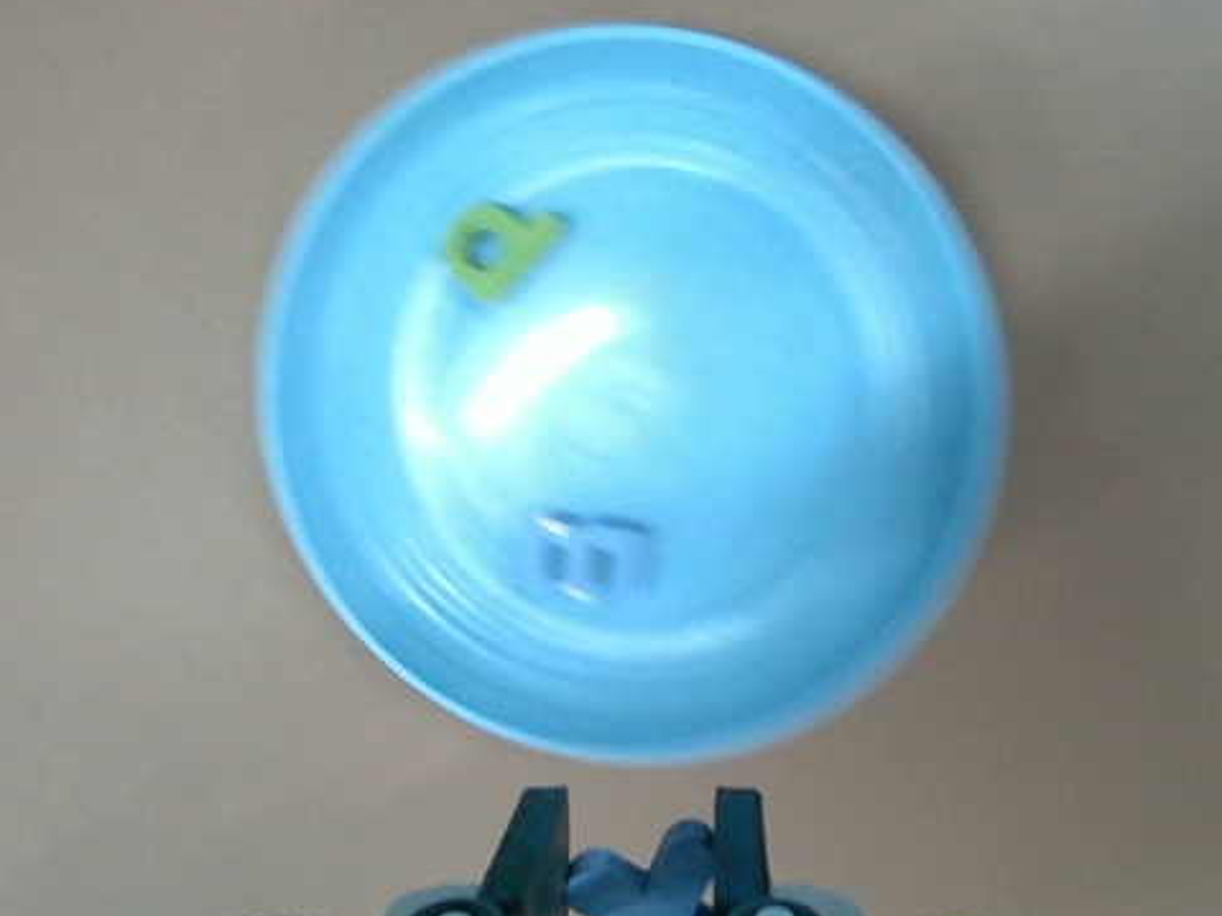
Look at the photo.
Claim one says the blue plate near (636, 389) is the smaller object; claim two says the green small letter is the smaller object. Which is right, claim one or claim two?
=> claim two
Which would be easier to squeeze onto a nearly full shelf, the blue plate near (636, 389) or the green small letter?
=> the green small letter
